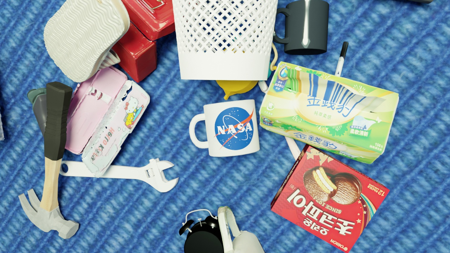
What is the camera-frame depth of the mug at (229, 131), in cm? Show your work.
Opposite edges: (189, 127), (257, 127)
True span across the view ≈ 12.3 cm
Span in the image = 257 − 189 = 68 px
Focal length ≈ 320 px
Distance from the camera = focal length × true span / span in the image = 320 × 12.3 / 68 = 57.9 cm
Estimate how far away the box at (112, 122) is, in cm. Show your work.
Opposite edges: (123, 73), (72, 152)
True span across the view ≈ 19.0 cm
Span in the image = √((123 − 72)² + (152 − 73)²) = 94 px
Distance from the camera = focal length × true span / span in the image = 320 × 19.0 / 94 = 64.7 cm
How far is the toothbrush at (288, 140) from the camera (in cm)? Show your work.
Opposite edges: (261, 80), (298, 156)
True span across the view ≈ 15.7 cm
Span in the image = √((298 − 261)² + (156 − 80)²) = 85 px
Distance from the camera = focal length × true span / span in the image = 320 × 15.7 / 85 = 59.1 cm
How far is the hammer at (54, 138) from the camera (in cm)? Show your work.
Opposite edges: (53, 81), (61, 237)
True span across the view ≈ 30.8 cm
Span in the image = √((61 − 53)² + (237 − 81)²) = 156 px
Distance from the camera = focal length × true span / span in the image = 320 × 30.8 / 156 = 63.2 cm
